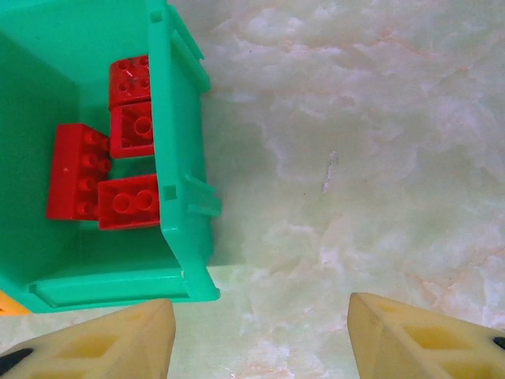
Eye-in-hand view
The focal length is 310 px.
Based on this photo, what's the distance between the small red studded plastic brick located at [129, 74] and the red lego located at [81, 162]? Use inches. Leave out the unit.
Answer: 3
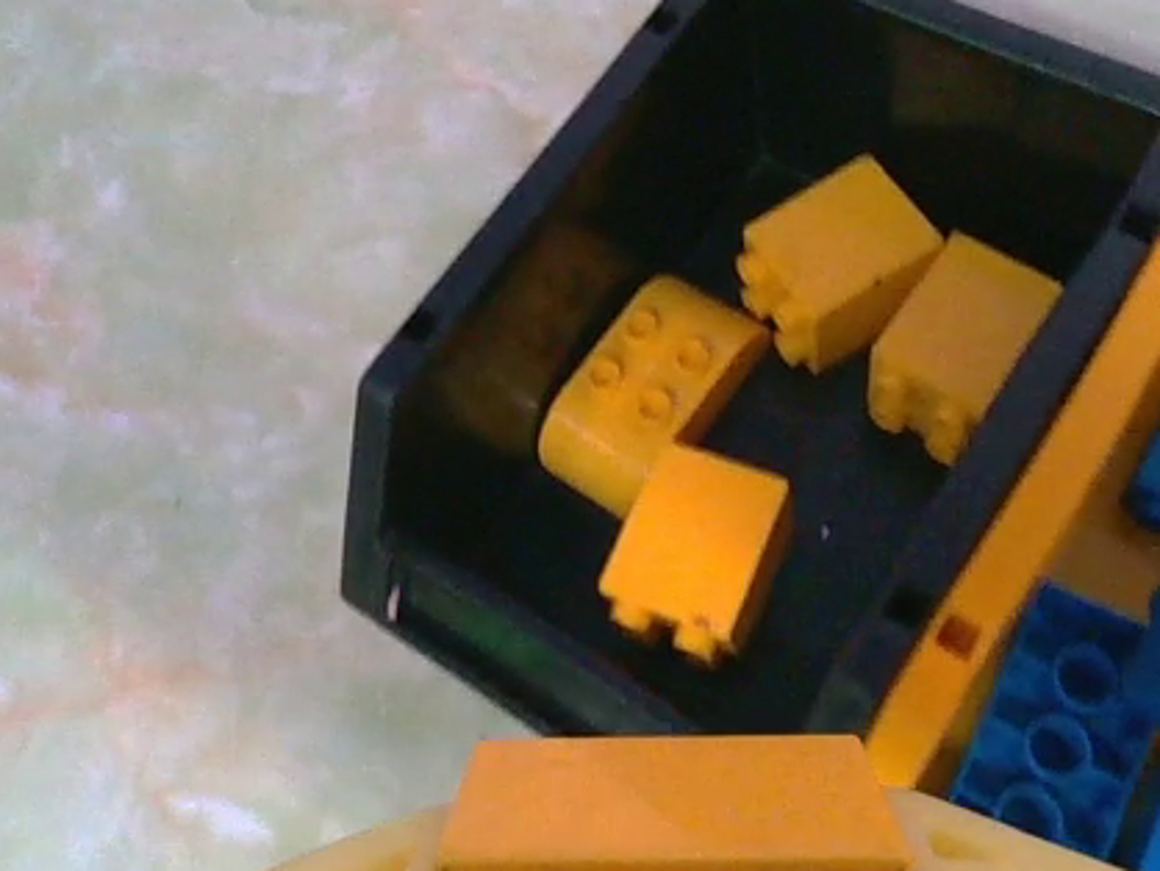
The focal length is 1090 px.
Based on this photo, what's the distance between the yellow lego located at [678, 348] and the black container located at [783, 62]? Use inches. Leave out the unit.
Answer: 3
